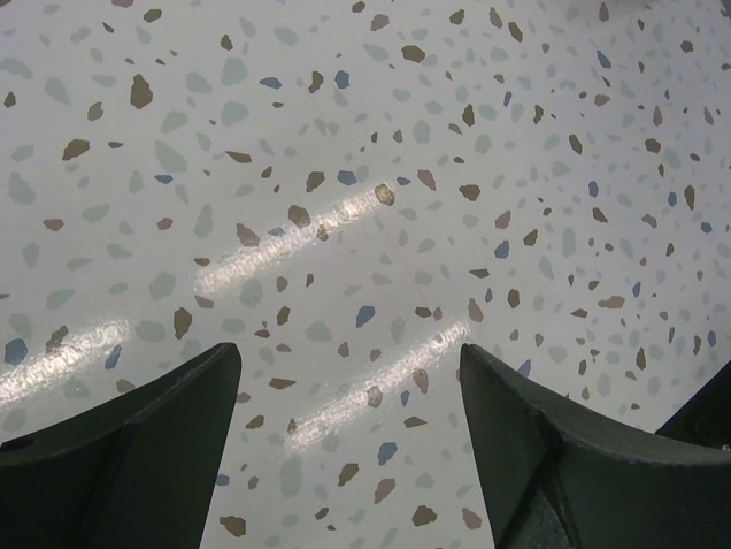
Question: Point 276,302: more than 20 cm from the lens or not? Format: JSON
Answer: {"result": true}

Question: Which one is less deep in the scene, point 541,268 or point 221,409? Format: JSON
Answer: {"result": "point 221,409"}

Question: How far from the camera would you say point 318,359 is in centimeters? Format: JSON
Answer: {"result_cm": 32.6}

Question: Depth estimate for point 397,290, please. Measure in centimeters. Format: JSON
Answer: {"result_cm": 34.9}

Question: At what distance from the camera does point 601,358 appear in centimeters? Format: JSON
Answer: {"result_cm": 39.7}

Question: how far between point 387,107 and point 601,358
Measure in centimeters. Format: JSON
Answer: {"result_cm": 29.0}

Question: how far away is point 387,107 from the camera in this shot
Measure in centimeters. Format: JSON
Answer: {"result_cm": 36.8}

